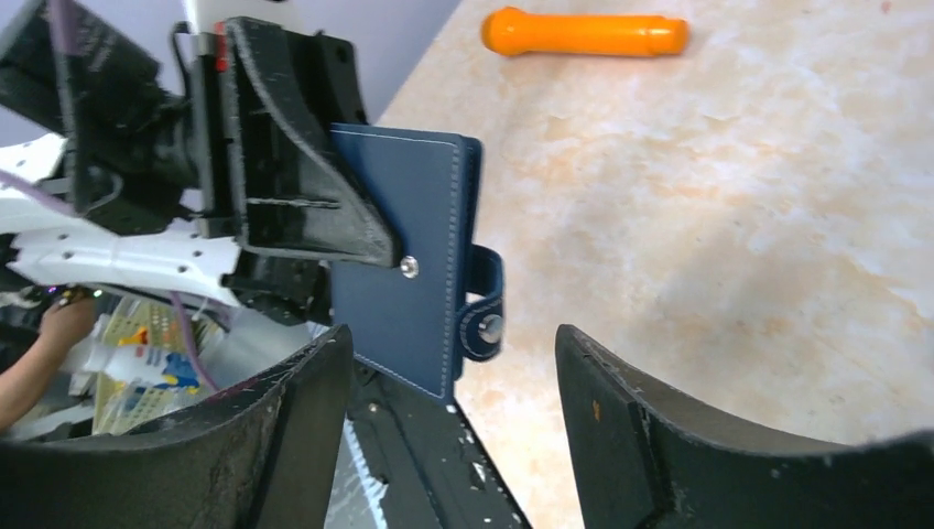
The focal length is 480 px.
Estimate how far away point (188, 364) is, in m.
0.770
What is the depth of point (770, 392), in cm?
26.9
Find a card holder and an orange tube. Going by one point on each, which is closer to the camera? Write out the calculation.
Card holder: at (420, 330), depth ≈ 19.0 cm
Orange tube: at (650, 35), depth ≈ 38.6 cm
Compare the depths: 19.0 < 38.6
Closer: card holder
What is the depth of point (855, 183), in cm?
27.6
